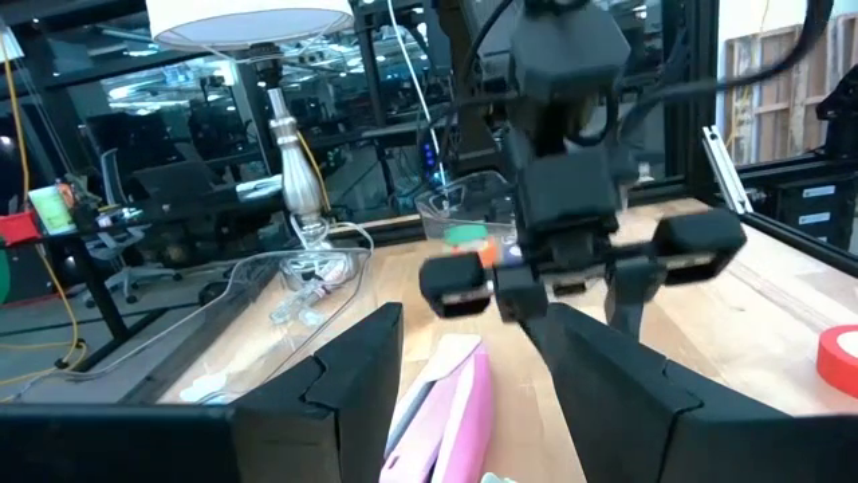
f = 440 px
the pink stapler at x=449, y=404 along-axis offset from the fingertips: 16 cm
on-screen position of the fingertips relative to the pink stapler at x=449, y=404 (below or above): above
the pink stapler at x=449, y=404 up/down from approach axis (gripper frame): down by 16 cm
